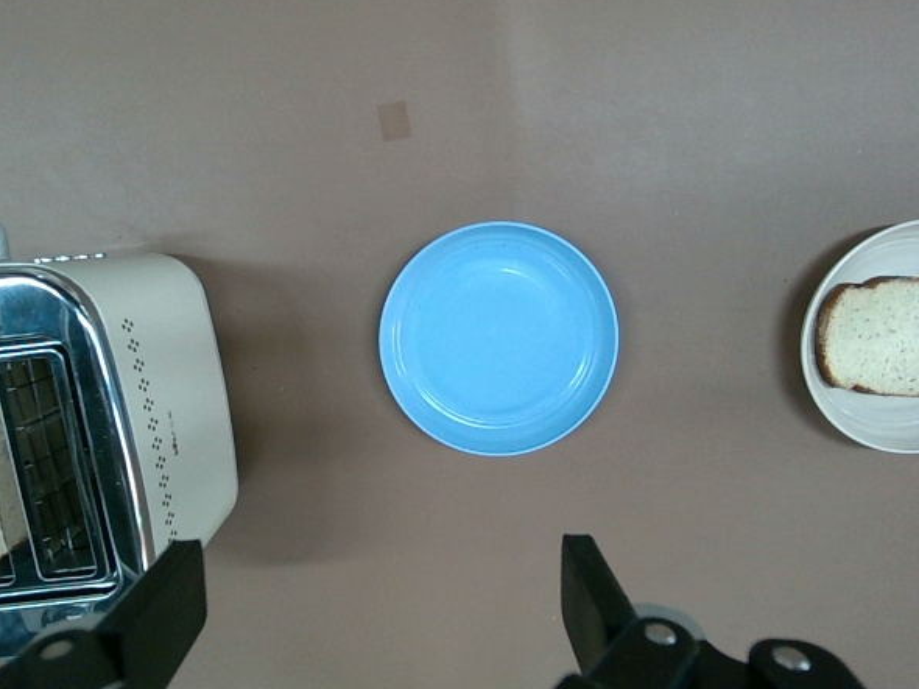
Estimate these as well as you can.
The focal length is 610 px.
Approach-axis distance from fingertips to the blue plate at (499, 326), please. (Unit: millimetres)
354 mm from the fingertips.
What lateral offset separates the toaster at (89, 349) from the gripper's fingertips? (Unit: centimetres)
18.5 cm to the left, approximately.
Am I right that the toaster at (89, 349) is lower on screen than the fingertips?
No.
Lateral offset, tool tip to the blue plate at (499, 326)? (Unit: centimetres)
Looks like 7.2 cm to the right.
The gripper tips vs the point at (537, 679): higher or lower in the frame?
The gripper tips are higher in the frame.
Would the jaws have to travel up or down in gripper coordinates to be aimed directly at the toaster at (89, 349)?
Shift up.
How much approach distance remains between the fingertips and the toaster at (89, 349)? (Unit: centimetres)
About 18.7 cm along the axis.
